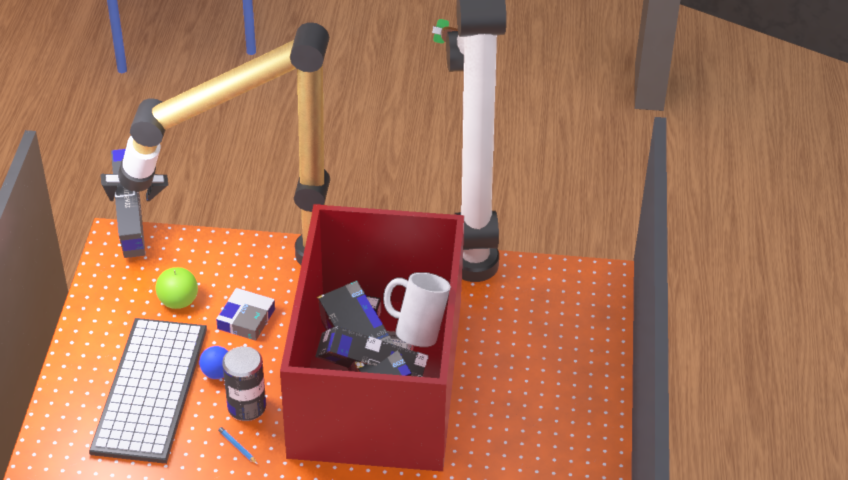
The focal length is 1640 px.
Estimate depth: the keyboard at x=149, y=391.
2.78 m
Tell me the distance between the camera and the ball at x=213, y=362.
2.79 m
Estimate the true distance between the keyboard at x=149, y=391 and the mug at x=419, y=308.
0.50 m
